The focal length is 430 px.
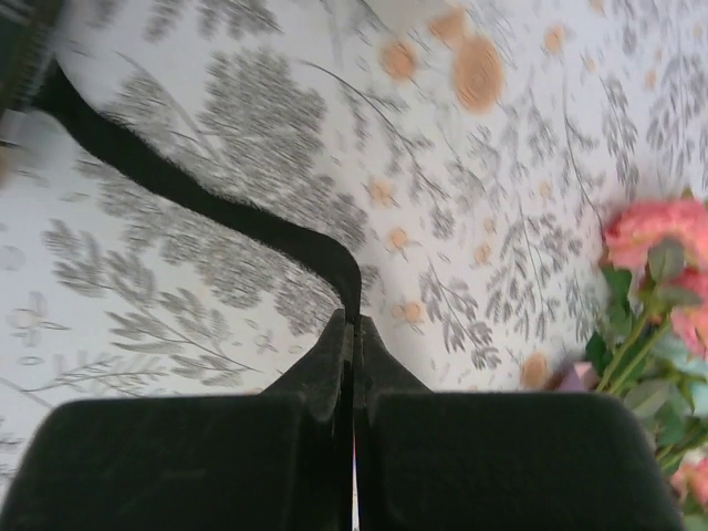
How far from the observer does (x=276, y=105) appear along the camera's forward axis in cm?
19.6

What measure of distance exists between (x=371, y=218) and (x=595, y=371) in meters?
0.260

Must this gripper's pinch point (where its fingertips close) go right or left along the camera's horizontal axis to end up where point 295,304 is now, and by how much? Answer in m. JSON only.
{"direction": "left", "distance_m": 0.029}

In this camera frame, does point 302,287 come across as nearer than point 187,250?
No

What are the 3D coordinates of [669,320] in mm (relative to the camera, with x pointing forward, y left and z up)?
(322, -241, -40)

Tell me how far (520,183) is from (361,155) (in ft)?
0.402

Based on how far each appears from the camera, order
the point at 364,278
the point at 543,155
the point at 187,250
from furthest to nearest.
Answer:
1. the point at 543,155
2. the point at 364,278
3. the point at 187,250

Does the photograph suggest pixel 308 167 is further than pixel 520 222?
No

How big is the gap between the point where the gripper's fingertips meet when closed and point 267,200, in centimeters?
8.4

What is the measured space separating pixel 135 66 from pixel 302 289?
121mm

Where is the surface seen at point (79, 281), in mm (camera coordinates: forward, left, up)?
(174, 109, -6)

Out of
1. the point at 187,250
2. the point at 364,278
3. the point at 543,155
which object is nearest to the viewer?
the point at 187,250

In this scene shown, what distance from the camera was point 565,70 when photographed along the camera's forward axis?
281 mm

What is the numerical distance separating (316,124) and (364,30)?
52 mm

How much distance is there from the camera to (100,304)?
17.9 centimetres

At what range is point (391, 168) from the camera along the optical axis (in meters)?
0.233

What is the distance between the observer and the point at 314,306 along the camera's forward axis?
0.229 meters

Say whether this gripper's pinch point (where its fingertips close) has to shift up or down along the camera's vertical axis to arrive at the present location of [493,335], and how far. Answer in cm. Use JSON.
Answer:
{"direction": "down", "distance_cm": 3.0}

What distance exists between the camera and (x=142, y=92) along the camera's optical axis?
0.557ft

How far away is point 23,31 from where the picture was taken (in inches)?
4.92

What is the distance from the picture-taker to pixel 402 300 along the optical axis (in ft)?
0.843

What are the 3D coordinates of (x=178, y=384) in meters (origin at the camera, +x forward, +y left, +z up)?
(0.202, 0.080, -0.055)

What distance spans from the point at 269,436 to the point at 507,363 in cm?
31.7

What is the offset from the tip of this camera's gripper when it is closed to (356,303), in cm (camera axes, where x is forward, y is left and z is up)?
(9.3, -0.3, -0.2)

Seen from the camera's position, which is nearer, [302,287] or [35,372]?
[35,372]

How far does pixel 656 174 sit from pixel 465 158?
216 millimetres

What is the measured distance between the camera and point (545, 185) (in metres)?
0.296
